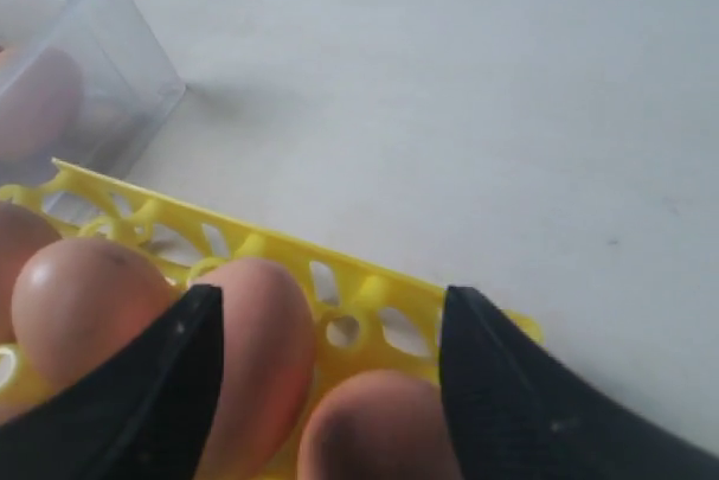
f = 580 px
Where along the depth axis is the egg seen at (376, 426), counting from the camera?
Options: 12.9 cm | 25.4 cm | 35.7 cm | 18.1 cm
Answer: 12.9 cm
In gripper terms, how much left/right and up/down until the tool tip points at the egg seen at (376, 426)?
Options: right 0.9 cm, then down 2.6 cm | right 0.9 cm, then up 2.6 cm
Answer: right 0.9 cm, then down 2.6 cm
